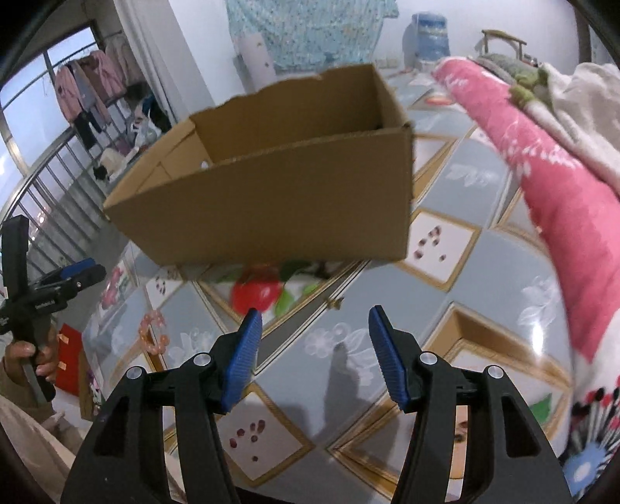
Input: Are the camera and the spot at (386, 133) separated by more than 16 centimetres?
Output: no
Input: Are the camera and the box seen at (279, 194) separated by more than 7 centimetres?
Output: yes
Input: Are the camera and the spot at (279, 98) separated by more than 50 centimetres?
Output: no
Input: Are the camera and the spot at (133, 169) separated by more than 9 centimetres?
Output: yes
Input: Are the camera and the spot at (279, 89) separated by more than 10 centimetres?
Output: yes
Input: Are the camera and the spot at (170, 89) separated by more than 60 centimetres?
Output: yes
